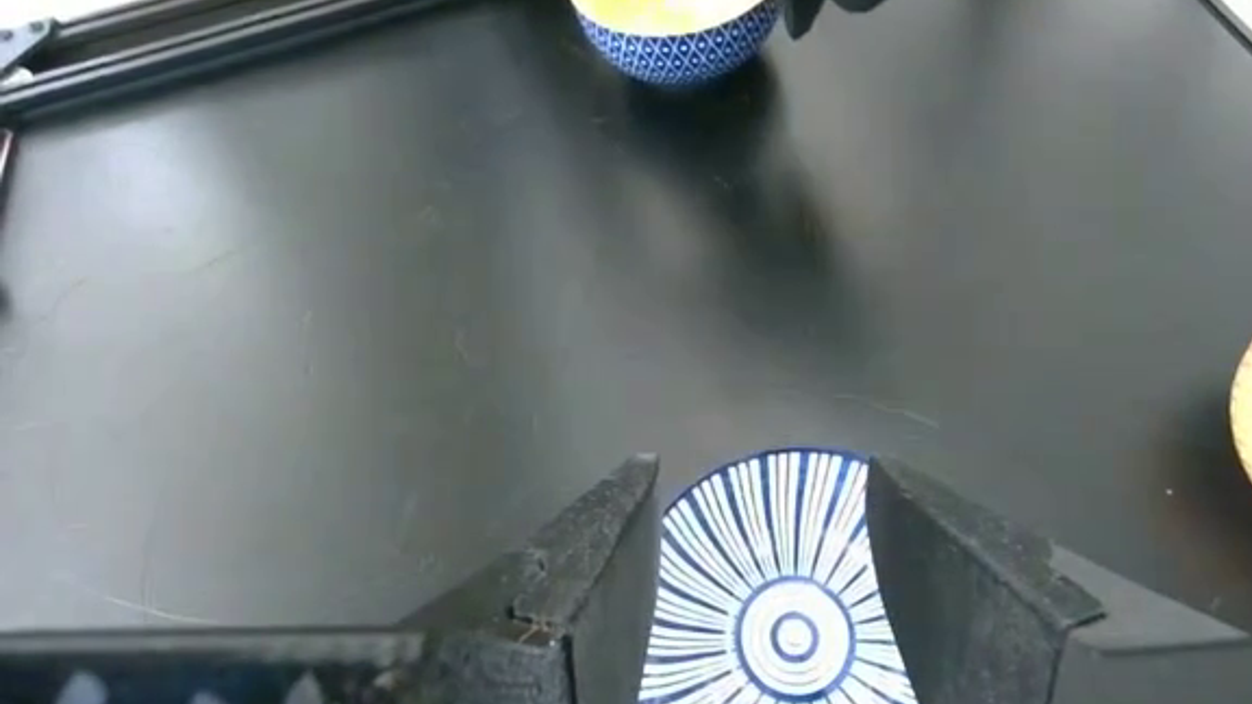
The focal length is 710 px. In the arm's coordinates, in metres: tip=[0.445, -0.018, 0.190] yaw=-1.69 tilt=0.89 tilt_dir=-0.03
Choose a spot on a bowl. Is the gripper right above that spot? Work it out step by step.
Bowl: pixel (787, 581)
Where the gripper would land: (788, 653)
Offset right in the image ≈ 0.002 m
Offset up in the image ≈ 0.026 m
Image right, in the arm's axes = (cos(yaw), sin(yaw)) = (cos(-1.69), sin(-1.69)) = (-0.119, -0.993)
Image up, in the arm's axes = (-sin(yaw), cos(yaw)) = (0.993, -0.119)
Move = offset right × image right + offset up × image up = 0.002 × (-0.119, -0.993) + 0.026 × (0.993, -0.119) = (0.026, -0.005) m
Goal = tip + move = (0.445, -0.018) + (0.026, -0.005) = (0.471, -0.023) m
Length of the move = √(0.026² + (-0.005)²) = 0.026 m
Lined up (within 0.02 m)? 0.026 ≥ 0.02, so no
